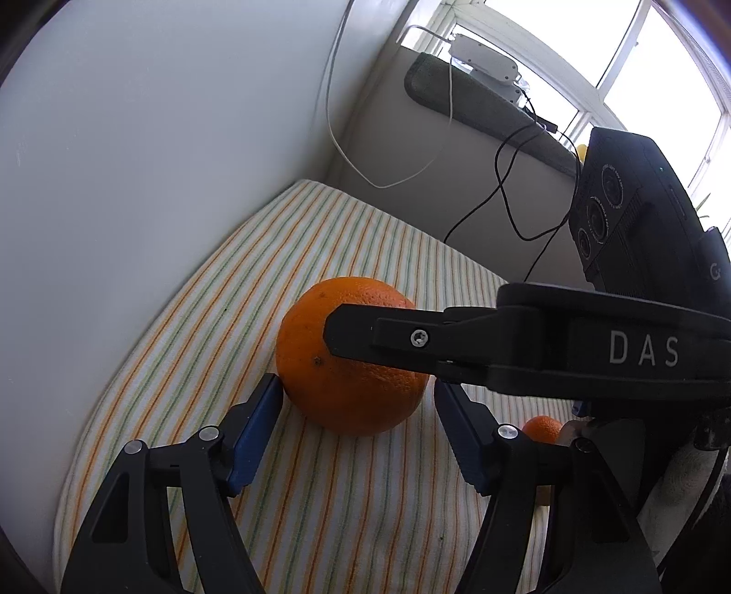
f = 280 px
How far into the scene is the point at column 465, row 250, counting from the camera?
18.9 in
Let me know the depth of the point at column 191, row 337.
5.0 in
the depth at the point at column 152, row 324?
4.8 in
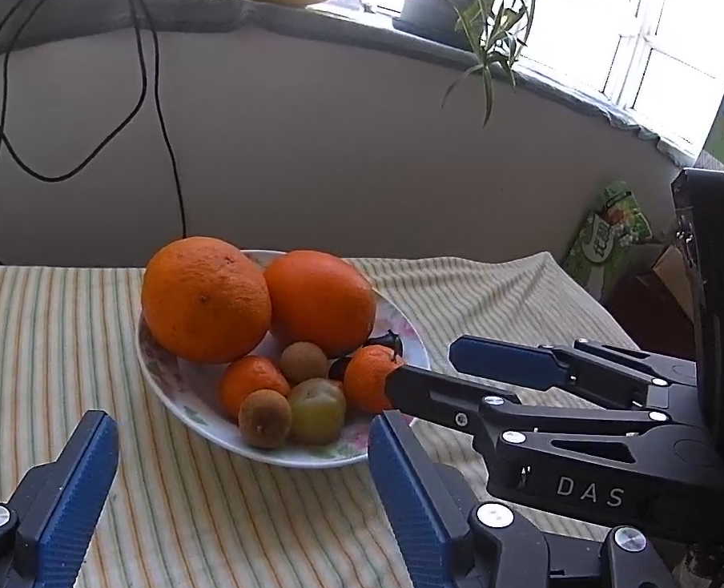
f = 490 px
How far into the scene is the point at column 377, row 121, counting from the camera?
22.9 in
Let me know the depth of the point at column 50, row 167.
16.6 in
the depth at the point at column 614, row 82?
72.2 in
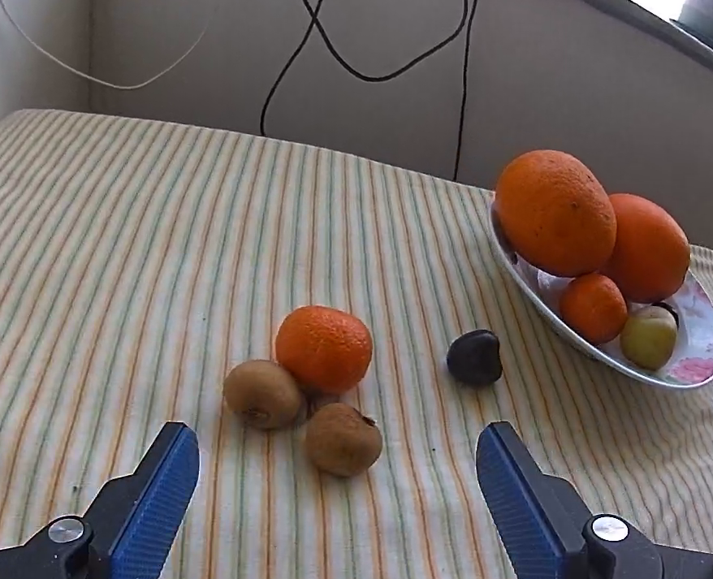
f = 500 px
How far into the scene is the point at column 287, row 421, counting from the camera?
7.1 in
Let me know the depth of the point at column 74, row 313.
7.6 in
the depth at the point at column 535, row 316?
10.7 in
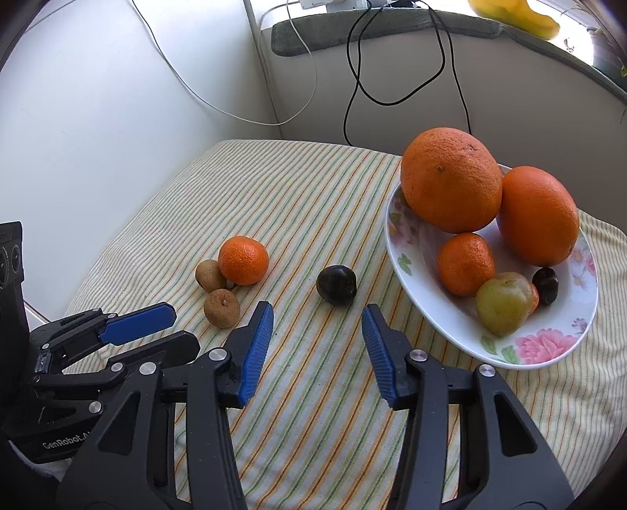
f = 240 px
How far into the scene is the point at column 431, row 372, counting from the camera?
2.6 in
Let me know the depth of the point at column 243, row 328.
3.7 in
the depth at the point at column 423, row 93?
12.4 in
